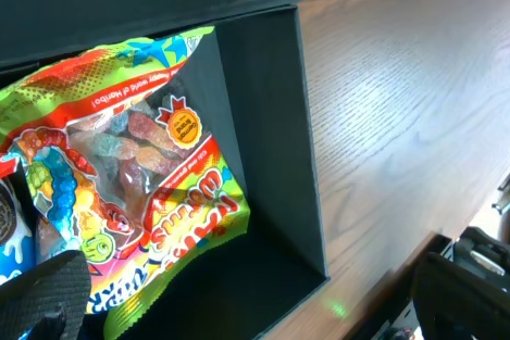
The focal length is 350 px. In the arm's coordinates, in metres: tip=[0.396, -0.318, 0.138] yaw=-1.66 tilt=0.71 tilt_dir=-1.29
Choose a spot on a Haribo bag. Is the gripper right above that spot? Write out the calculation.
Haribo bag: pixel (104, 134)
Where the gripper would land: (111, 174)
Gap right in the picture: about -0.001 m
Gap up in the picture: about 0.020 m
Picture right, in the arm's axes = (cos(yaw), sin(yaw)) = (cos(-1.66), sin(-1.66)) = (-0.089, -0.996)
Picture up, in the arm's axes = (-sin(yaw), cos(yaw)) = (0.996, -0.089)
Move = gap right * picture right + gap up * picture up = -0.001 * (-0.089, -0.996) + 0.020 * (0.996, -0.089) = (0.020, -0.001) m
Target = tip + move = (0.396, -0.318) + (0.020, -0.001) = (0.416, -0.319) m
Length of the move = sqrt(0.020^2 + (-0.001)^2) = 0.02002 m
Lined up (within 0.02 m)? 0.02002 >= 0.02, so no
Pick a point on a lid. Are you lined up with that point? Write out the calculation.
Lid: pixel (2, 9)
Where the gripper would land: (111, 174)
Gap right in the picture: about -0.041 m
Gap up in the picture: about 0.070 m
Picture right, in the arm's axes = (cos(yaw), sin(yaw)) = (cos(-1.66), sin(-1.66)) = (-0.089, -0.996)
Picture up, in the arm's axes = (-sin(yaw), cos(yaw)) = (0.996, -0.089)
Move = gap right * picture right + gap up * picture up = -0.041 * (-0.089, -0.996) + 0.070 * (0.996, -0.089) = (0.073, 0.035) m
Target = tip + move = (0.396, -0.318) + (0.073, 0.035) = (0.469, -0.283) m
Length of the move = sqrt(0.073^2 + 0.035^2) = 0.081 m
Lined up (within 0.02 m)? 0.081 >= 0.02, so no
